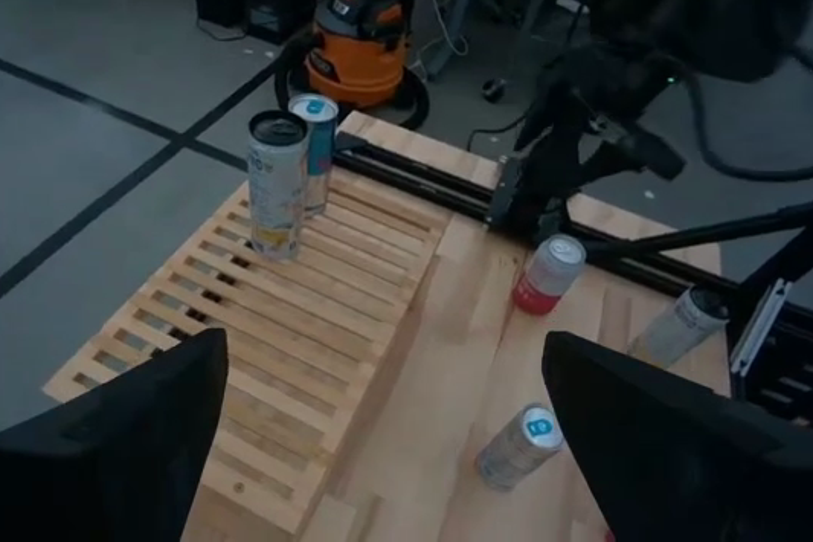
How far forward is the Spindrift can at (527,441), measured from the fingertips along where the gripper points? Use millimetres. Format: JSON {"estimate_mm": 313}
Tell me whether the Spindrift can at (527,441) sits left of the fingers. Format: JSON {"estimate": false}
